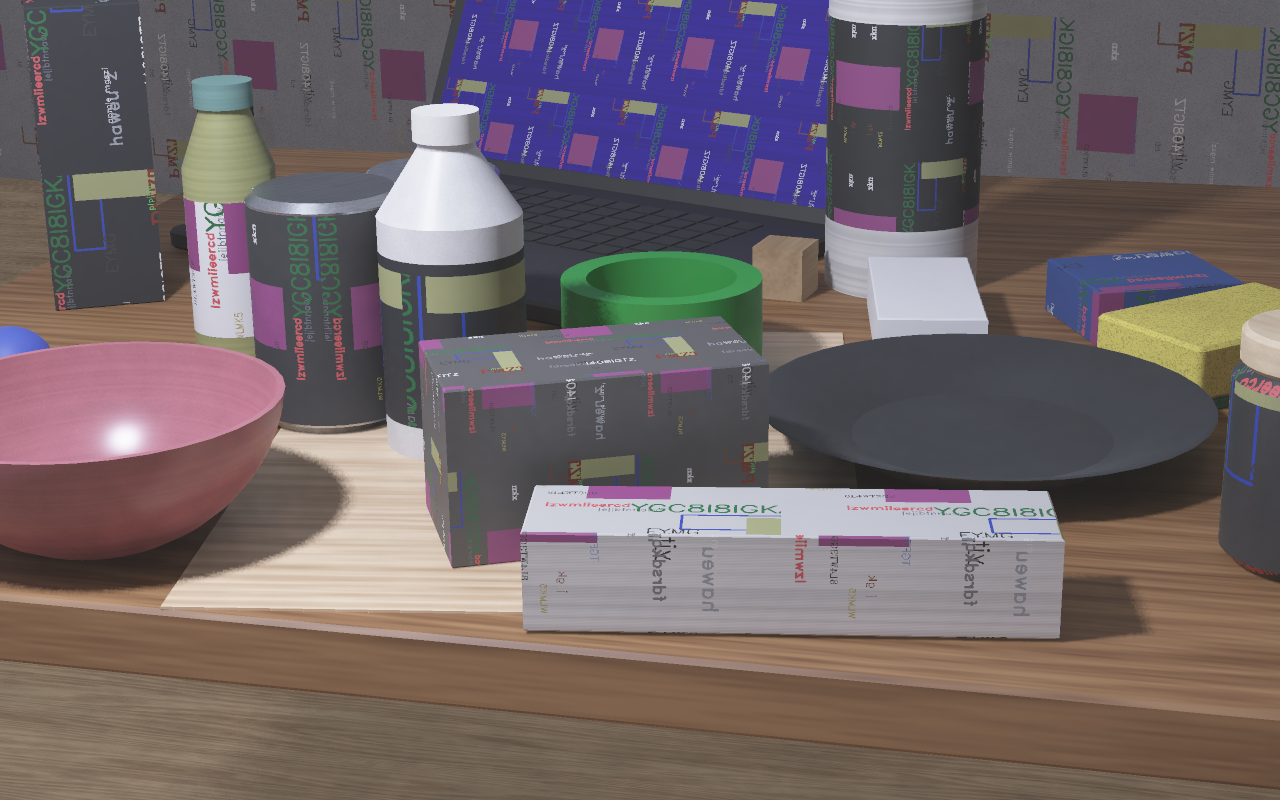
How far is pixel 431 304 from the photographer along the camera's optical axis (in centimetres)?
92.2

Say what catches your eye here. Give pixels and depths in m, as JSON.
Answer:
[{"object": "bottle", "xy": [218, 208], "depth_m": 1.062}]

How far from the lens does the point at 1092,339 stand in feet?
3.623

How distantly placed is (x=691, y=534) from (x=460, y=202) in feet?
0.749

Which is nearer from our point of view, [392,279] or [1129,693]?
[1129,693]

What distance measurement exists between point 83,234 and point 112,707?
1243 millimetres

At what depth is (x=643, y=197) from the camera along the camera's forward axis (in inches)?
54.34

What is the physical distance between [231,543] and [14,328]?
0.725 feet

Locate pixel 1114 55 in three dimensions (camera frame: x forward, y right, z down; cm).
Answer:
(373.9, 84.3, -61.2)

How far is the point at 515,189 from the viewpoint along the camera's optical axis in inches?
55.22

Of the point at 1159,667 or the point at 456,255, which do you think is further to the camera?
the point at 456,255

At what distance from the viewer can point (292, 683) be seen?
2.608 feet

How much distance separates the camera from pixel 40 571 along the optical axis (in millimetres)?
836

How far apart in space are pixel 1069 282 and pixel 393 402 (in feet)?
1.281

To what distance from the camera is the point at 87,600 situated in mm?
808

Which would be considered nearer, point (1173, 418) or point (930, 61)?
point (1173, 418)

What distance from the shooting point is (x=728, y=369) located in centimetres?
83.2

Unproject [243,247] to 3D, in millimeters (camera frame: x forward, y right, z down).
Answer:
(1070, -202, -78)
